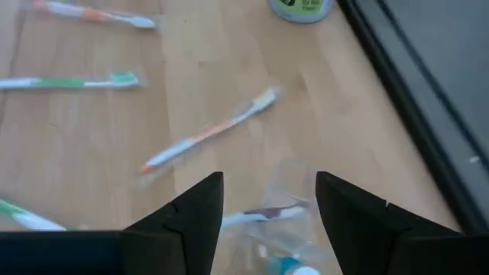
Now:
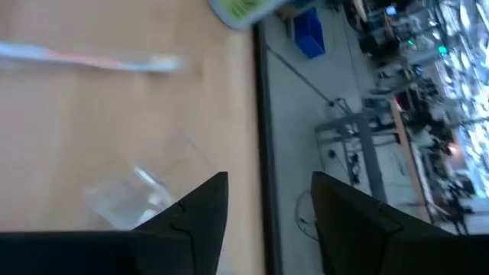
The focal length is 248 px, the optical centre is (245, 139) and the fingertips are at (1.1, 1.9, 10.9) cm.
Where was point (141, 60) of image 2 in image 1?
[247, 107]
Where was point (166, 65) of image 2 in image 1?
[268, 98]
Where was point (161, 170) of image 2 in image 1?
[299, 190]
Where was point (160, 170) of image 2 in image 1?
[298, 191]
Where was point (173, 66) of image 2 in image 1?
[274, 96]
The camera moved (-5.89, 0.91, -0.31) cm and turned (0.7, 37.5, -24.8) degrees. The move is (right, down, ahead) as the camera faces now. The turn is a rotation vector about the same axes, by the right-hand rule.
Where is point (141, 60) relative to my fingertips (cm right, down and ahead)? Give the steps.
Match in image 1: (247, 107)
Lens distortion: small
With the camera's turn undone = (247, 107) rotated by (-0.7, -37.5, 24.8) degrees = (83, 67)
Shift in x = 83 - 141 = -58 px
Pixels from centre = 83 - 245 = -162 px
Depth = (focal length * move right - pixels from centre * move ahead) / shift = (248 * (-5.89) - (-162) * (-0.31)) / (-58) = (-1460.72 - 50.22) / (-58) = -1510.94 / (-58) = 26.1 cm
Right of the camera = (x - centre x) * depth / focal length = (141 - 245) * 26.1 / 248 = -10.9 cm
Down from the camera = (y - centre y) * depth / focal length = (60 - 139) * 26.1 / 248 = -8.3 cm
Offset = (right, down, depth) - fingertips = (-10.9, -8.3, 26.1) - (1.1, 1.9, 10.9) = (-12.0, -10.2, 15.2) cm
Would closing now pinch that exact spot? no
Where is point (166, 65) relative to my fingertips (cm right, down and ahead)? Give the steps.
Match in image 1: (268, 98)
Lens distortion: small
With the camera's turn undone = (268, 98) rotated by (-0.7, -37.5, 24.8) degrees = (114, 72)
Shift in x = 114 - 166 = -52 px
Pixels from centre = 114 - 245 = -131 px
Depth = (focal length * move right - pixels from centre * move ahead) / shift = (248 * (-5.89) - (-131) * (-0.31)) / (-52) = (-1460.72 - 40.61) / (-52) = -1501.33 / (-52) = 28.9 cm
Right of the camera = (x - centre x) * depth / focal length = (166 - 245) * 28.9 / 248 = -9.2 cm
Down from the camera = (y - centre y) * depth / focal length = (65 - 139) * 28.9 / 248 = -8.6 cm
Offset = (right, down, depth) - fingertips = (-9.2, -8.6, 28.9) - (1.1, 1.9, 10.9) = (-10.3, -10.5, 18.0) cm
Would closing now pinch that exact spot? no
